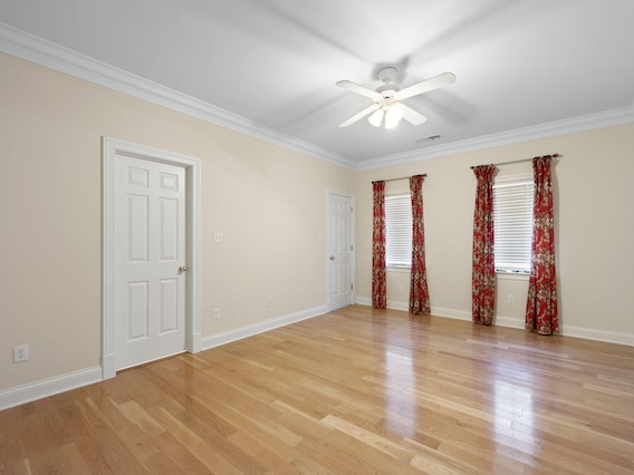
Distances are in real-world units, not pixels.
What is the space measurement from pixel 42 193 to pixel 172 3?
1.79m

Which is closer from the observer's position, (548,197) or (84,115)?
(84,115)

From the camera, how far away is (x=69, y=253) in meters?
2.59

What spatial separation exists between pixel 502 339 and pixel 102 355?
449 centimetres

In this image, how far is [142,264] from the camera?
3.13 meters

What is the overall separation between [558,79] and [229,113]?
349 cm

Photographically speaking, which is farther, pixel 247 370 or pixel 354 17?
pixel 247 370

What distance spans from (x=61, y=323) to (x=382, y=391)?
8.99 ft

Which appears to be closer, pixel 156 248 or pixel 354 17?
pixel 354 17

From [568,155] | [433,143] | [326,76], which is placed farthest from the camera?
[433,143]

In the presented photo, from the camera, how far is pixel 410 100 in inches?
137

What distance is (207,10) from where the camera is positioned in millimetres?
2121

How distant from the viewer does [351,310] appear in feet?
18.4

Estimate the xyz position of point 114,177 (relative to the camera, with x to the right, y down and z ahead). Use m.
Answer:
(-1.91, -0.56, 2.86)

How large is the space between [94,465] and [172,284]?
1.87 metres

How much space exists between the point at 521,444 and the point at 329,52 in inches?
123

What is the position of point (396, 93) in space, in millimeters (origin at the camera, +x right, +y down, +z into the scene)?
(719, -1306, 2804)

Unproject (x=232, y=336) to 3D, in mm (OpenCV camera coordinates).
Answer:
(-1062, 1242, 3855)

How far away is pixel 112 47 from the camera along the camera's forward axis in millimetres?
2491

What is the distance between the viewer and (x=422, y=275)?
5.28m

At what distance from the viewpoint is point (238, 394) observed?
2.55 m

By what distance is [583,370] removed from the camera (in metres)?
3.05

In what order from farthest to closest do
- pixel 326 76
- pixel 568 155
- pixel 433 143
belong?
pixel 433 143, pixel 568 155, pixel 326 76
